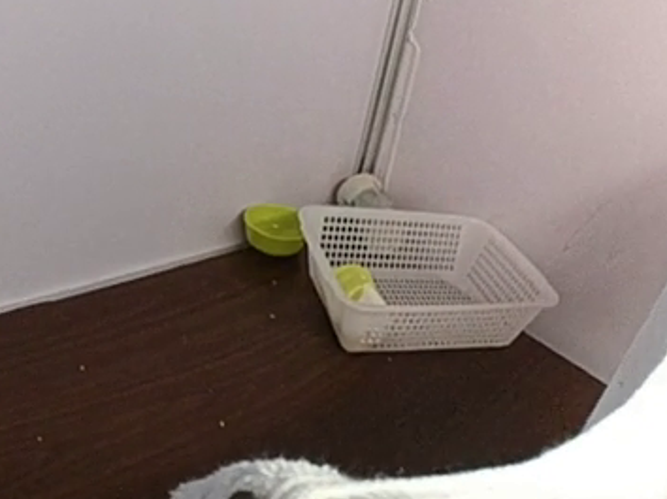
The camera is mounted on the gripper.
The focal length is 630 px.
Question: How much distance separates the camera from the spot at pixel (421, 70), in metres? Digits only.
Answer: 1.087

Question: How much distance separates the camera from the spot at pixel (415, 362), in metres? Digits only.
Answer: 0.859

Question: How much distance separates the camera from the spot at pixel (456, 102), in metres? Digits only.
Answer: 1.052

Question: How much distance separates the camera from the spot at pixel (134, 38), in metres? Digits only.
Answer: 0.729

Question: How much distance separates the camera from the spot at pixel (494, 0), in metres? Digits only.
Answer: 0.950

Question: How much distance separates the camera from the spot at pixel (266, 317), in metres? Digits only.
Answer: 0.874

